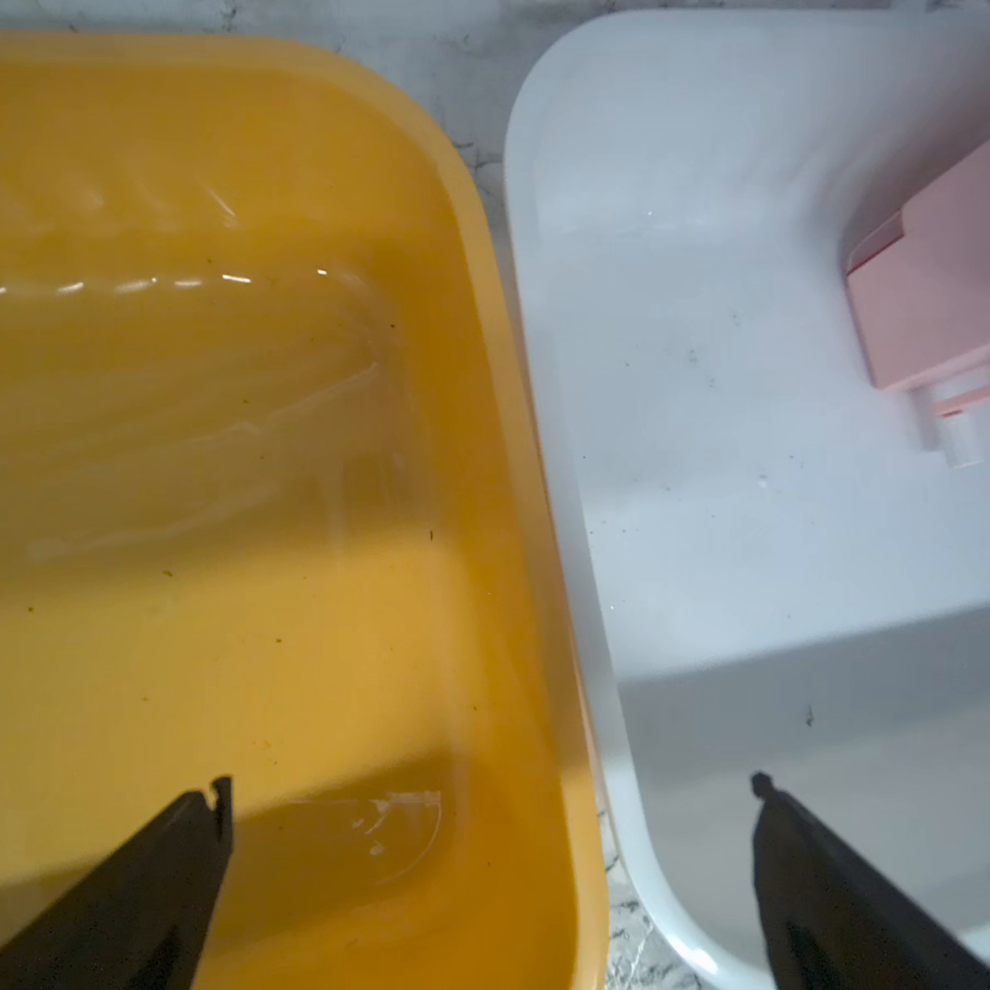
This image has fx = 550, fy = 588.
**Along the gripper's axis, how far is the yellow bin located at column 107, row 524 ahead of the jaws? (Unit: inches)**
3.6 inches

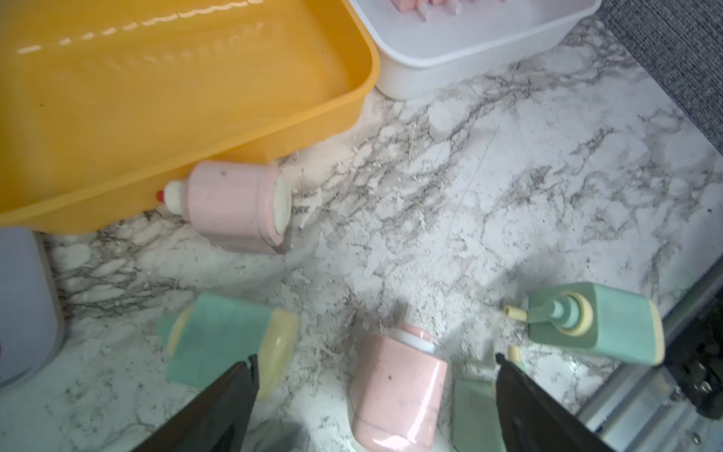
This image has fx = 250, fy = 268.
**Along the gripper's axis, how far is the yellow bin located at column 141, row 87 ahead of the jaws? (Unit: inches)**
9.7 inches

